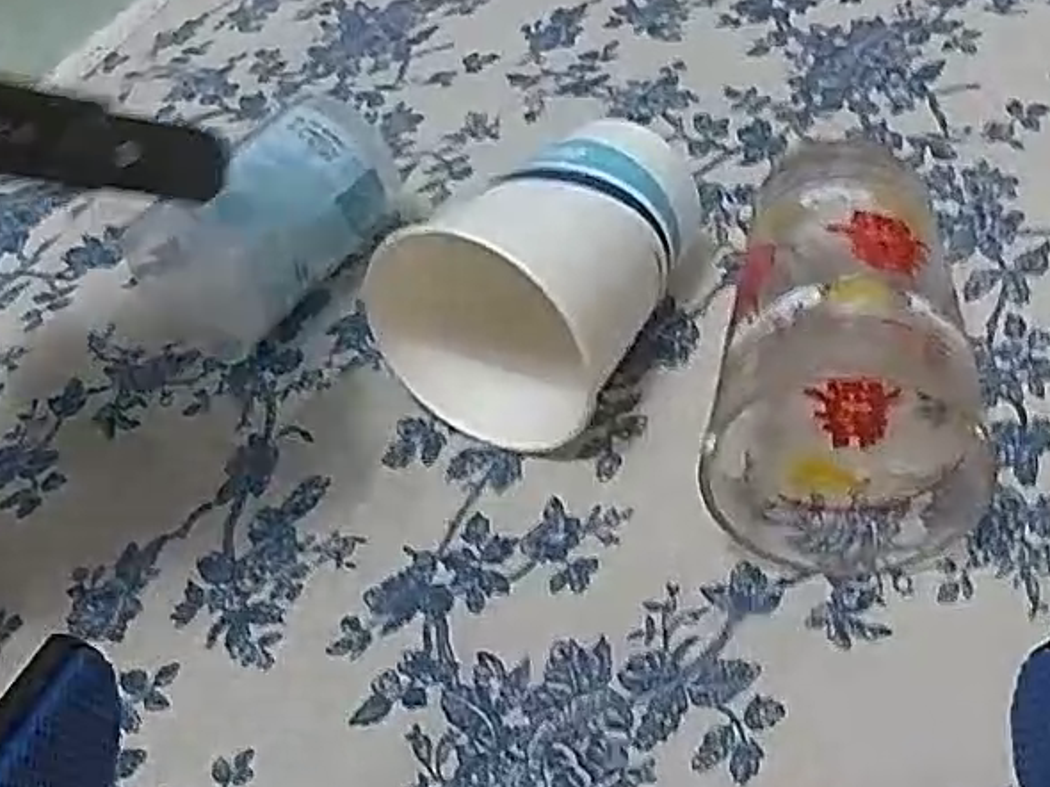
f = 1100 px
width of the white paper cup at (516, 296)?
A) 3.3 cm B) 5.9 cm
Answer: B) 5.9 cm
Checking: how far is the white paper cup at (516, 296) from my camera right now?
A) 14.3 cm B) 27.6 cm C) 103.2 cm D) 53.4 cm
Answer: B) 27.6 cm
